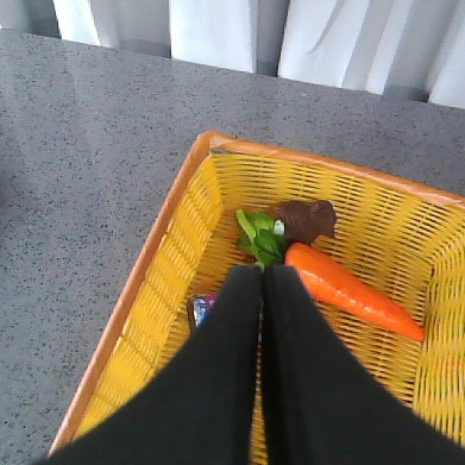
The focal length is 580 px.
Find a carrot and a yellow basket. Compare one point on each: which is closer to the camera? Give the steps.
Carrot: at (332, 286), depth ≈ 49.8 cm
Yellow basket: at (420, 242), depth ≈ 55.6 cm
Depths: 49.8 < 55.6
Closer to the camera: carrot
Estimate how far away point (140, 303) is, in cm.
45.3
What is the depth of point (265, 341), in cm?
9.0
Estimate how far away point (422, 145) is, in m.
0.657
